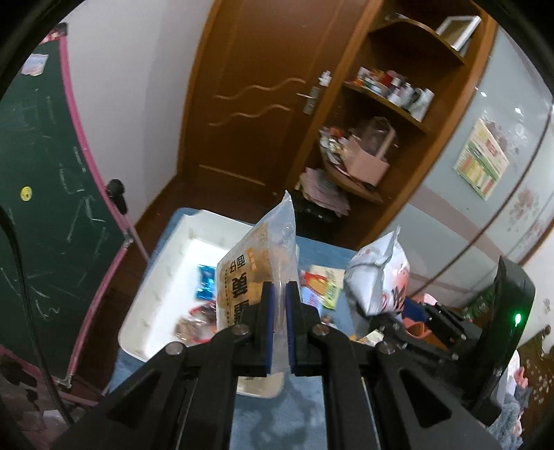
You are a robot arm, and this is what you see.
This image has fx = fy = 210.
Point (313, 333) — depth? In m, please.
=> Approximately 0.08 meters.
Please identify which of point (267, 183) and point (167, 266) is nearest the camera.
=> Point (167, 266).
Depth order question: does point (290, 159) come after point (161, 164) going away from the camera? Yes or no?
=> Yes.
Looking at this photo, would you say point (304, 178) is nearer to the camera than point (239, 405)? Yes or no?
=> No.
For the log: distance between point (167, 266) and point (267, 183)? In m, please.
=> Approximately 1.30 meters.
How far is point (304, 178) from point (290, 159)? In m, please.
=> Approximately 0.19 meters.
